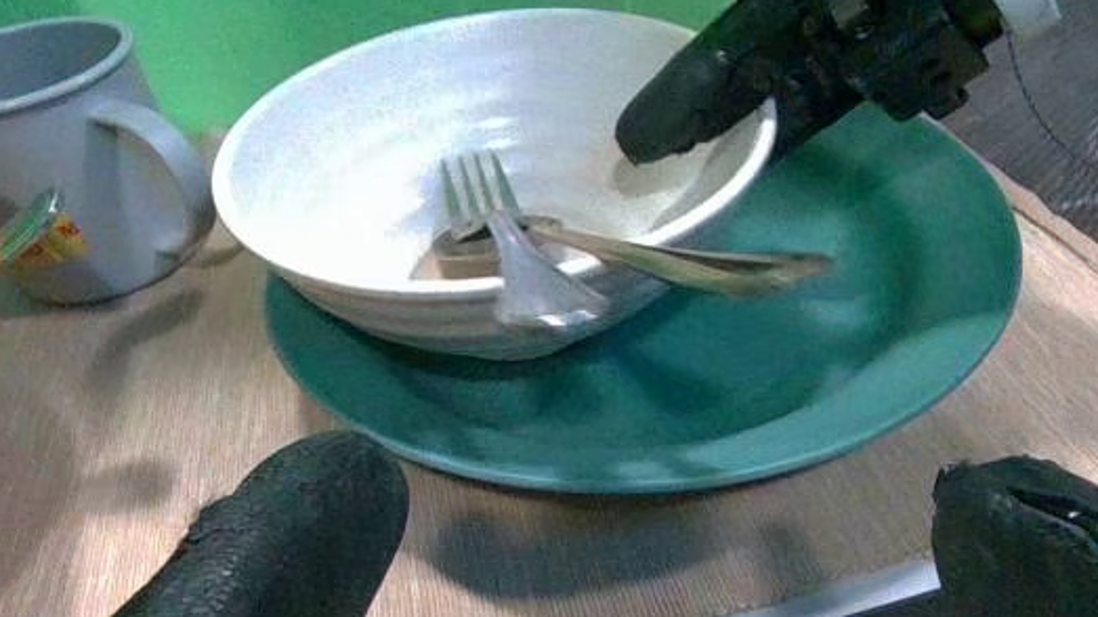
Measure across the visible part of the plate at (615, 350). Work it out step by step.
True size ≈ 18.8 cm
Endpoints: (356, 426), (1017, 233)
Size in pixels = √((1017 - 356)² + (426 - 233)²) = 689 px
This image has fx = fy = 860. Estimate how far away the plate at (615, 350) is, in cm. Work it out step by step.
Distance = focal length · true size / size in pixels = 860 · 18.8 / 689 = 23.5 cm
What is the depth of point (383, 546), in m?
0.10
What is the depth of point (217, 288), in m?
0.31
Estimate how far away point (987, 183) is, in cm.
25.7
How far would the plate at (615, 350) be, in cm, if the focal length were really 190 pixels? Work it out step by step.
Distance = focal length · true size / size in pixels = 190 · 18.8 / 689 = 5.2 cm
